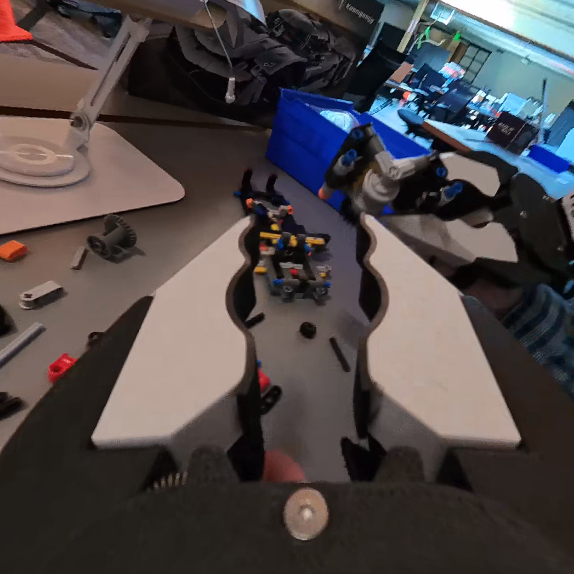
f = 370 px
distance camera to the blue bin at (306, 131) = 49.3cm
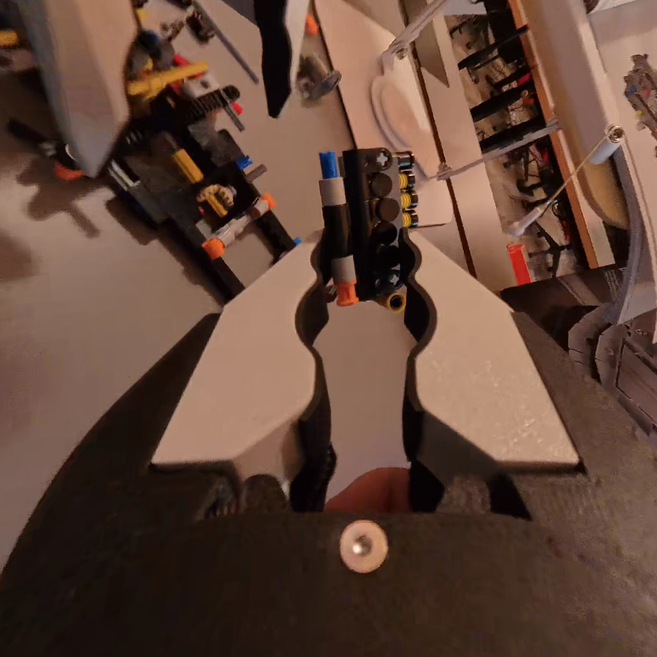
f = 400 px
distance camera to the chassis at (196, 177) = 19.3cm
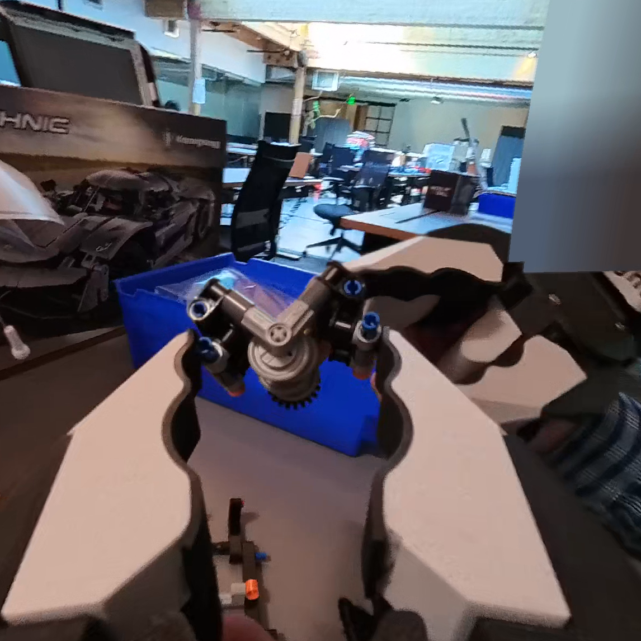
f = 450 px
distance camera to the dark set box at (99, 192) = 52.5cm
